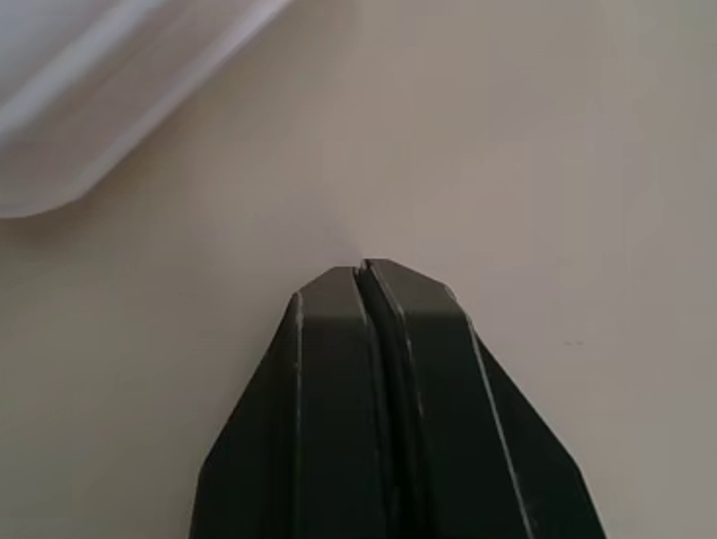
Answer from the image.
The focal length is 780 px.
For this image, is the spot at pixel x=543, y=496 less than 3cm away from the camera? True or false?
false

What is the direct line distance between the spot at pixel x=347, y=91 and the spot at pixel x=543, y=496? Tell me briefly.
Best guess: 6.7cm.

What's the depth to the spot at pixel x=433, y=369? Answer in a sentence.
It's roughly 6.7cm from the lens.

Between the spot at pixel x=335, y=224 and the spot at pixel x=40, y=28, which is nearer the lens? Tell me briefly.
the spot at pixel x=40, y=28

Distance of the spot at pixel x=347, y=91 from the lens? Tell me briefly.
Close to 11.0cm.

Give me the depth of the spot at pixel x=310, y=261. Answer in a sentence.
The camera is 10.0cm from the spot at pixel x=310, y=261.

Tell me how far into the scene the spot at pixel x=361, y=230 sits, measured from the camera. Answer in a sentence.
I'd estimate 10.3cm.

